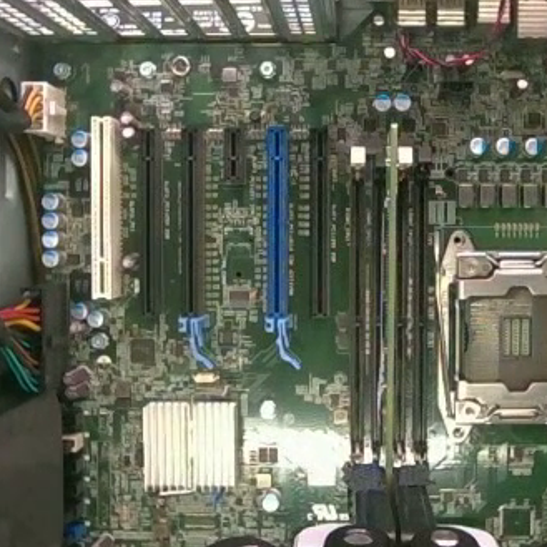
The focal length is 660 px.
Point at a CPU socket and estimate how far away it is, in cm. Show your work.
Location: (516, 310)
Endpoints: (519, 251), (519, 423)
Size in pixels = 423 − 251 = 172 px
Actual size ≈ 8.3 cm
Depth = focal length × actual size ÷ size in pixels = 660 × 8.3 ÷ 172 = 31.8 cm
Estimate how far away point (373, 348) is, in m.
0.320
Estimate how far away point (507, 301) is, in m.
0.317
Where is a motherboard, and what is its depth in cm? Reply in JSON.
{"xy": [343, 258], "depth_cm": 32.0}
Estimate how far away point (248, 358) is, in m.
0.321
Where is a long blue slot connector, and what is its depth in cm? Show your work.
Location: (276, 321)
Endpoints: (271, 125), (283, 359)
Size in pixels = √((283 − 271)² + (359 − 125)²) = 234 px
Actual size ≈ 11.0 cm
Depth = focal length × actual size ÷ size in pixels = 660 × 11.0 ÷ 234 = 31.0 cm
